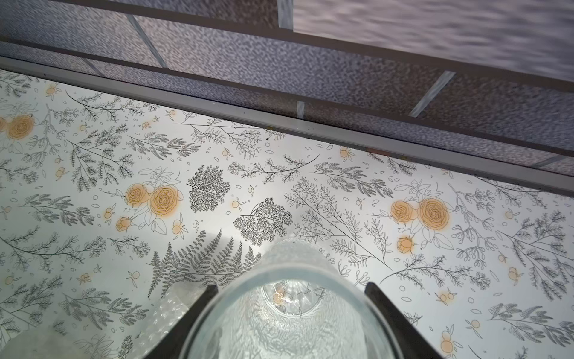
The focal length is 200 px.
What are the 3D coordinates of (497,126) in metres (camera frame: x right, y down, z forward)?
(0.260, -0.064, 0.252)

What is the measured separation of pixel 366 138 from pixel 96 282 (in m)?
0.398

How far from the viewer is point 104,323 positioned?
23.6cm

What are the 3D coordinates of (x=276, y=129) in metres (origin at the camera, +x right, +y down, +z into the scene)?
(-0.019, -0.072, 0.303)

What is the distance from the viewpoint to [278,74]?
0.258m

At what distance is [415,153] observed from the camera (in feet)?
0.950

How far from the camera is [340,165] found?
28.2cm

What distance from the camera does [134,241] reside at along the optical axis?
0.260m

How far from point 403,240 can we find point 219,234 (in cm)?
23.6

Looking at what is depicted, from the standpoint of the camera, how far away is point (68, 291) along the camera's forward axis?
9.64 inches

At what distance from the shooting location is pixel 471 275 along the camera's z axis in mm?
245

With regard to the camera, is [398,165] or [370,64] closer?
[370,64]

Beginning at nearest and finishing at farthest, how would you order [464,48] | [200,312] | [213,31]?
[200,312], [464,48], [213,31]

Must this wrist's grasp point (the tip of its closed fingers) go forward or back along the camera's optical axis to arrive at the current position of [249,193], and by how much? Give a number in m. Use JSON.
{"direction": "forward", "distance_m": 0.179}

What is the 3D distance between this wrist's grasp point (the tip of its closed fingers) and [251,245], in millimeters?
171

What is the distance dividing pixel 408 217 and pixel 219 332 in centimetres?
25.5

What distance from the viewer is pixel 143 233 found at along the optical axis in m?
0.262

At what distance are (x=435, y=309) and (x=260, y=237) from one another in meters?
0.222

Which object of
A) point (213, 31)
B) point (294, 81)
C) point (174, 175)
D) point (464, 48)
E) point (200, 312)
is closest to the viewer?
point (200, 312)

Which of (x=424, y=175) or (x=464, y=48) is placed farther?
(x=424, y=175)

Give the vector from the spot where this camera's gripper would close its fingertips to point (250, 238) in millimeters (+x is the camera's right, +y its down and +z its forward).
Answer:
(-50, 19, 163)

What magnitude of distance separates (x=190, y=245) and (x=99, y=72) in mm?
328

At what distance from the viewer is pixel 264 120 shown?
31.4 centimetres

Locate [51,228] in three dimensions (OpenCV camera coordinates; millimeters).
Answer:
(-315, 58, 265)

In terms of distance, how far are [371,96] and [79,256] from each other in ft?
1.369

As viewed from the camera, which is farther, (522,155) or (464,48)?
(522,155)

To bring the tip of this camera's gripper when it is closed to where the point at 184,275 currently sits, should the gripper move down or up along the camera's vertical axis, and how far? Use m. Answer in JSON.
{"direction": "down", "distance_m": 0.059}
